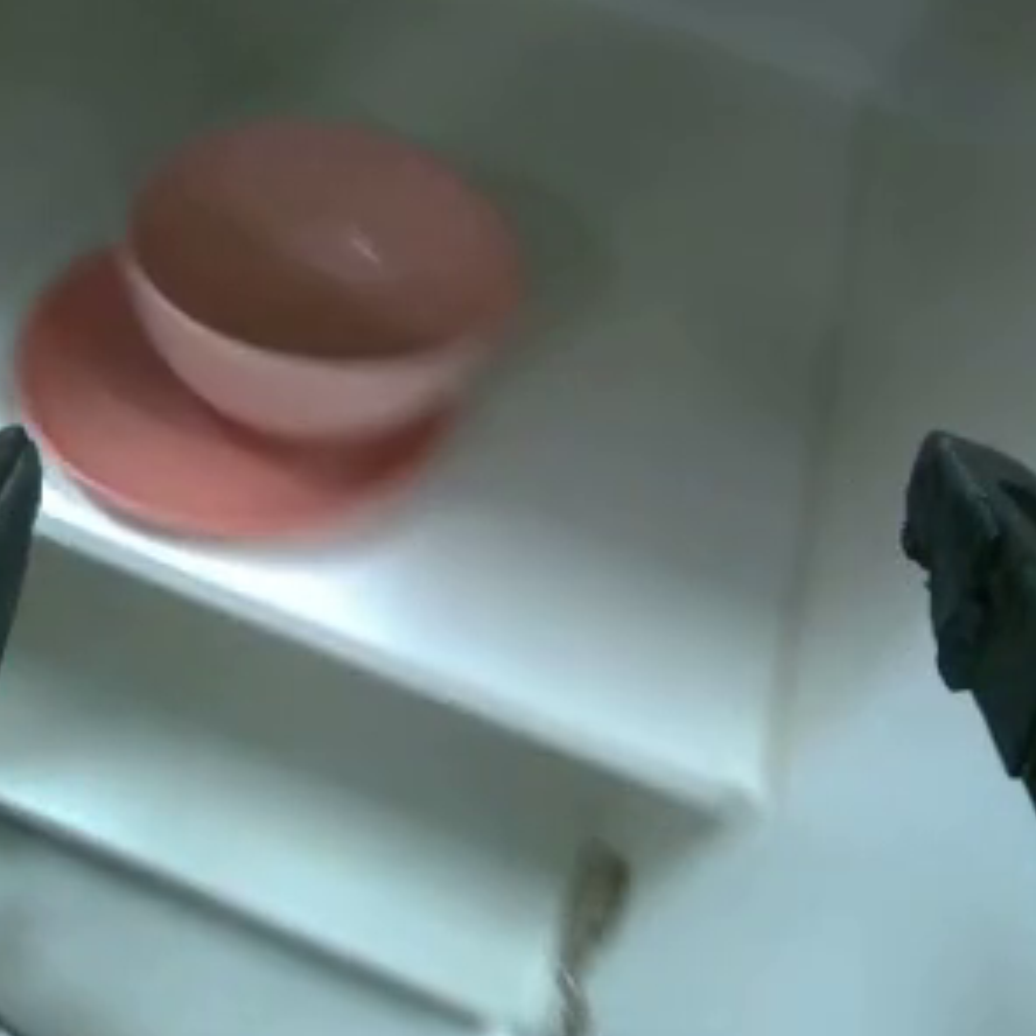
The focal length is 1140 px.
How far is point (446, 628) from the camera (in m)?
0.381
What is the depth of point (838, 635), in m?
0.366
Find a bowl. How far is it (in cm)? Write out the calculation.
Position in the image: (316, 253)
Endpoints: (145, 193), (484, 362)
Size in the image = √((484 - 145)² + (362 - 193)²) = 379 px
Real size ≈ 13.2 cm
Depth = focal length · real size / size in the image = 1140 · 13.2 / 379 = 39.7 cm
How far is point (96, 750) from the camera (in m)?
0.620
